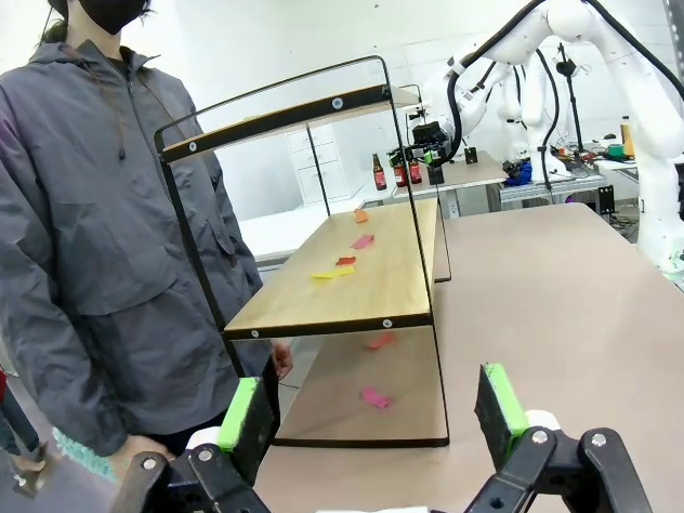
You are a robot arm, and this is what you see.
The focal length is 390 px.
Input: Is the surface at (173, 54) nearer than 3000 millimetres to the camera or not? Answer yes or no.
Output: Yes
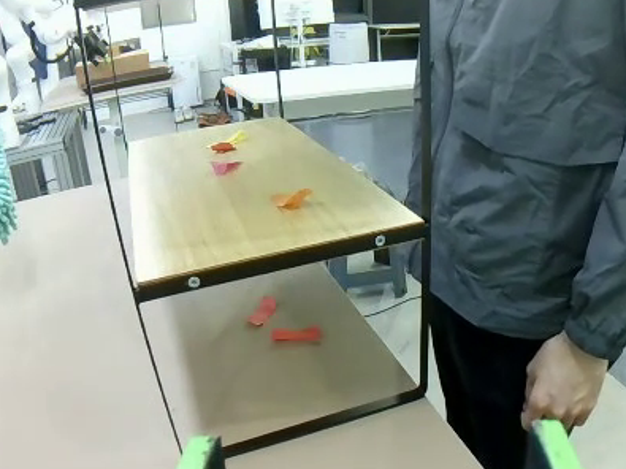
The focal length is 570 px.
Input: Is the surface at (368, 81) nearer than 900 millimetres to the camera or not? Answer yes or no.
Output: No
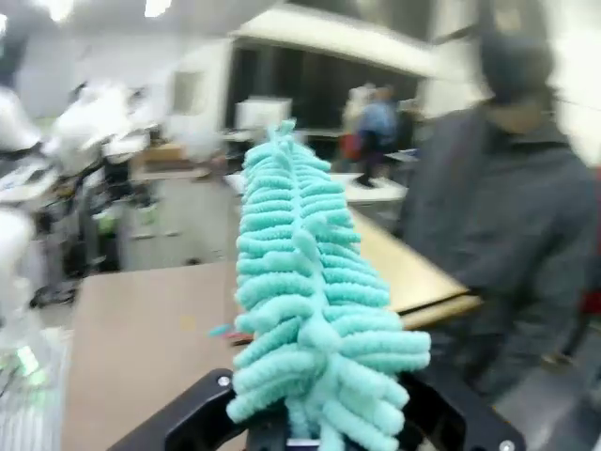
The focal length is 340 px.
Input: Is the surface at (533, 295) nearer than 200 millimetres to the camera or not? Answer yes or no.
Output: No
